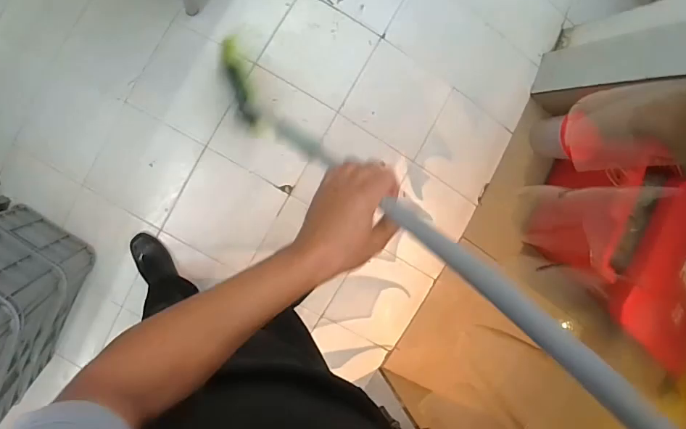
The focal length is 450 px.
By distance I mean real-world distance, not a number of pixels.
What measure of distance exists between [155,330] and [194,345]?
4.2cm

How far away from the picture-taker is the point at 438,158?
1.528m

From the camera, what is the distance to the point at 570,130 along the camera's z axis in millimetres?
1128

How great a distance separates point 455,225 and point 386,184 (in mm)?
1152

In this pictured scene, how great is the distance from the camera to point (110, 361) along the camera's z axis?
358 millimetres

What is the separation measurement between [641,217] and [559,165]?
47.8 cm

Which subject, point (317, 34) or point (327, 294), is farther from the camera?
point (327, 294)

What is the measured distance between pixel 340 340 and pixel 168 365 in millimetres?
1265

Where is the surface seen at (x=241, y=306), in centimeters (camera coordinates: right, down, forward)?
(-9.9, 9.1, 42.3)

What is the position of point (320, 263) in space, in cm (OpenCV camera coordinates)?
(-2.3, 5.0, 45.5)

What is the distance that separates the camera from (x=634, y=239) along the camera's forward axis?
1.186 metres

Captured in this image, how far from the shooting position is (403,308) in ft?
5.186

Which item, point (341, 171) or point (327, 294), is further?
point (327, 294)

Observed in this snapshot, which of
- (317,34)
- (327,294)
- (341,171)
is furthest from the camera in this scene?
(327,294)

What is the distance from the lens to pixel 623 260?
1.184 m

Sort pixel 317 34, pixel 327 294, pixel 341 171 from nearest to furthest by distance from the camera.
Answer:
pixel 341 171, pixel 317 34, pixel 327 294

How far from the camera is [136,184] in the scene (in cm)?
130.6

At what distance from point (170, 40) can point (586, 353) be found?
54.32 inches

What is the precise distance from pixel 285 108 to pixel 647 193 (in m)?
1.189

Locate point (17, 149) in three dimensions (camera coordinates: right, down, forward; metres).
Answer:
(-1.083, -0.234, 1.203)

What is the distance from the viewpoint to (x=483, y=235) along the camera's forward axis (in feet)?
5.163

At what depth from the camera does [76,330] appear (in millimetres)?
1277
